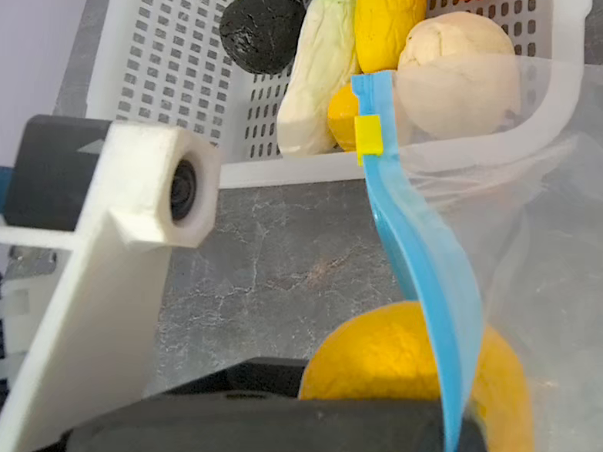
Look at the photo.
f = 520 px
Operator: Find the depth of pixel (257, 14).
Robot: approx. 0.401 metres
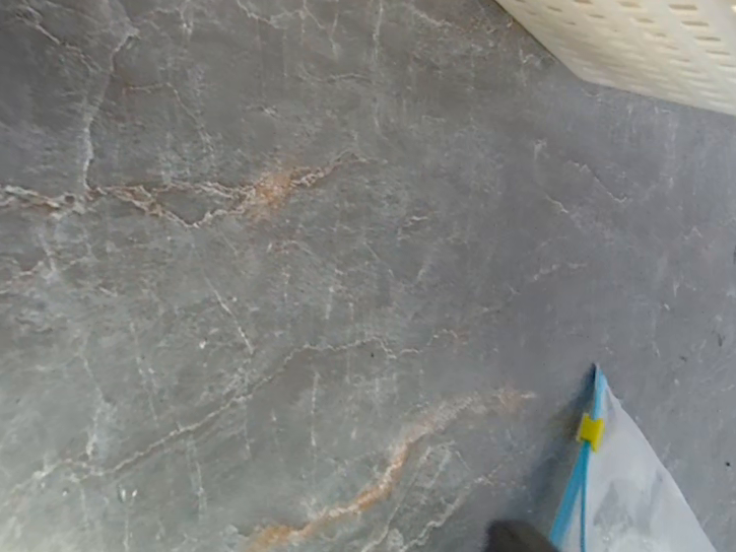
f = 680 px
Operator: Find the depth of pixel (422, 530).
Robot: approx. 0.284 metres
